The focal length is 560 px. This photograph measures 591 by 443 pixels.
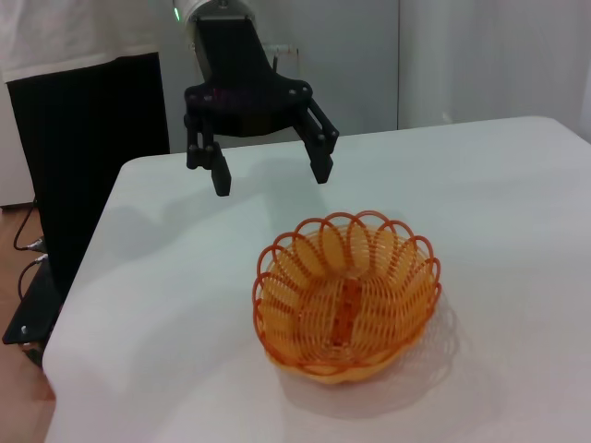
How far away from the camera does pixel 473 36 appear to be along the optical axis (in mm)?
1204

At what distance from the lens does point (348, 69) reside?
1.920m

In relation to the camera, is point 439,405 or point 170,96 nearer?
point 439,405

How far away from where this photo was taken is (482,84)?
118.1 cm

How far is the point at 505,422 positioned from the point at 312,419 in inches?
5.06

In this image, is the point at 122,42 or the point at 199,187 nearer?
the point at 199,187

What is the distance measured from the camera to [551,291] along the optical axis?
19.29 inches

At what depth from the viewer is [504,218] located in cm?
59.4

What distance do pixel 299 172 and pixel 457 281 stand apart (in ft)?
0.907

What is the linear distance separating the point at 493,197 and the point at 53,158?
980mm

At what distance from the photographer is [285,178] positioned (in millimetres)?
697

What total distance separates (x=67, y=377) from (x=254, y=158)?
1.319ft

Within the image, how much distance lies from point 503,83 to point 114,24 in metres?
0.798

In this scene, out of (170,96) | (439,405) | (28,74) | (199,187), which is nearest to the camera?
(439,405)

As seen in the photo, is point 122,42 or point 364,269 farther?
point 122,42

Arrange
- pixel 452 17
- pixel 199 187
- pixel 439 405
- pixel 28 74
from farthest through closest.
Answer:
pixel 452 17, pixel 28 74, pixel 199 187, pixel 439 405

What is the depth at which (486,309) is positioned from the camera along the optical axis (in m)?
0.472

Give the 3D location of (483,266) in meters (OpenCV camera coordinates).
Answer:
(0.169, 0.040, 0.525)

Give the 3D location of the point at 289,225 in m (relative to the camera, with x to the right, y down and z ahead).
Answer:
(-0.013, 0.002, 0.601)

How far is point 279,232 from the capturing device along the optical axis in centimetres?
58.9

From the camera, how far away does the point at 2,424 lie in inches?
56.10

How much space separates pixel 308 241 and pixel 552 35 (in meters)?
0.624

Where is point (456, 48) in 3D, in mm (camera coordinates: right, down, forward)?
(361, -409, 1315)
